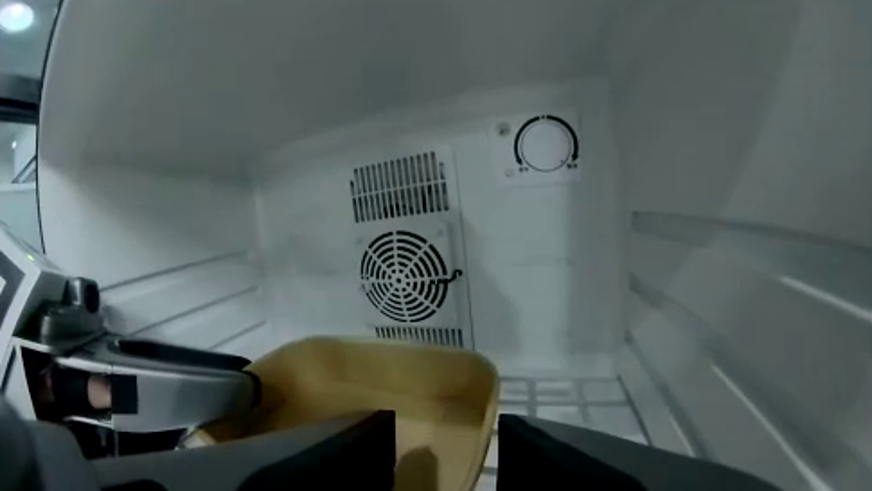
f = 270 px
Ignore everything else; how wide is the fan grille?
0.081 meters
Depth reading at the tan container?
0.148 meters
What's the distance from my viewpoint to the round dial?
0.176 meters
